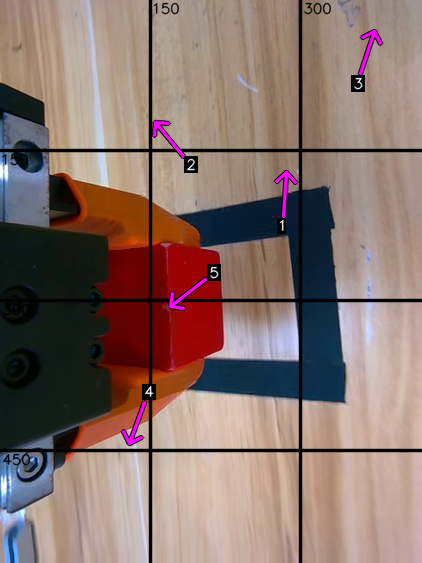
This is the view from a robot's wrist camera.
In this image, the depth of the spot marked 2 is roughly 19.9 cm.
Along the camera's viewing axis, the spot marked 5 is 10.6 cm out.
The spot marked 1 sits 16.9 cm from the camera.
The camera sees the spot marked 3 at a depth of 14.8 cm.
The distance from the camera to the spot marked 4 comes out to 22.5 cm.
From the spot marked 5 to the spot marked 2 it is 13.7 cm.
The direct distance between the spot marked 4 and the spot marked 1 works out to 19.1 cm.
